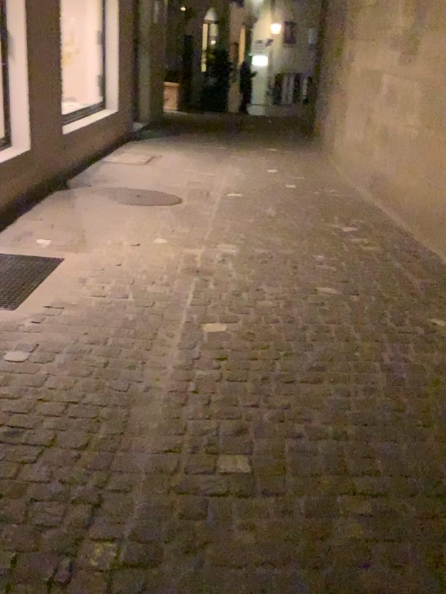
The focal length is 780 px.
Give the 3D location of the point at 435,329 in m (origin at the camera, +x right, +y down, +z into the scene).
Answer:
(1.00, 0.16, 3.64)

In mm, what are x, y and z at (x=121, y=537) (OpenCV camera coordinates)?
(-281, 669, 2149)

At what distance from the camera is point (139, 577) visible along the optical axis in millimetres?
2000

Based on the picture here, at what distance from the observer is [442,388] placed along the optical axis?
120 inches

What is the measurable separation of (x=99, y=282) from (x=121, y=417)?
1.52m

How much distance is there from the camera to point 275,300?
401 centimetres

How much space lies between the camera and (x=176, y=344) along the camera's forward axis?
11.3ft

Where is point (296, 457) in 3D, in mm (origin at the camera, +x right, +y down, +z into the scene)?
(244, 531, 2551)

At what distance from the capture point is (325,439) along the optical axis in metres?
2.67

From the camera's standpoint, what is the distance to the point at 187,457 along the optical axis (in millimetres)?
2548

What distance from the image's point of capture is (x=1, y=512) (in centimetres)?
222

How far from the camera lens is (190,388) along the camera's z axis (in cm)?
302

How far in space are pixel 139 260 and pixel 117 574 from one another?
108 inches

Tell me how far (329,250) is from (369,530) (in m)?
2.91

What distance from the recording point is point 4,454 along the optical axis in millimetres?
2507
